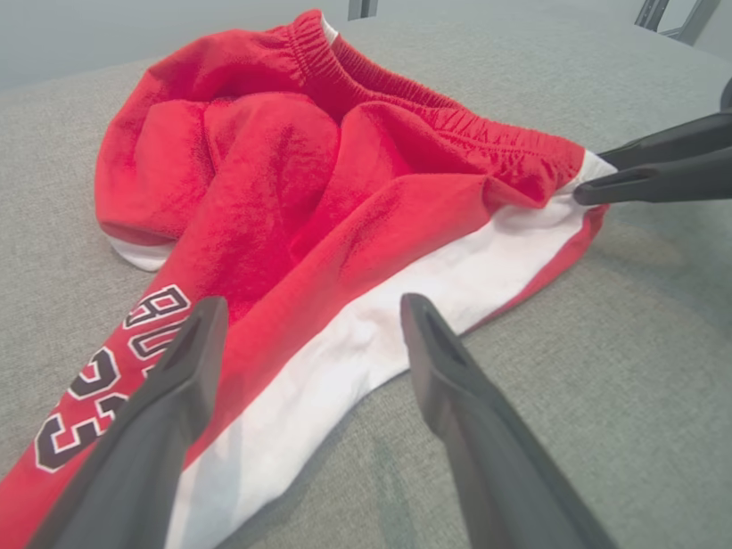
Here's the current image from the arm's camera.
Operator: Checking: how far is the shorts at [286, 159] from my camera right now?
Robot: 17.2cm
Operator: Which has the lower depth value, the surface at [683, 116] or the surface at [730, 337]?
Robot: the surface at [730, 337]
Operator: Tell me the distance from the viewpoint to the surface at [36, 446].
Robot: 12.1cm
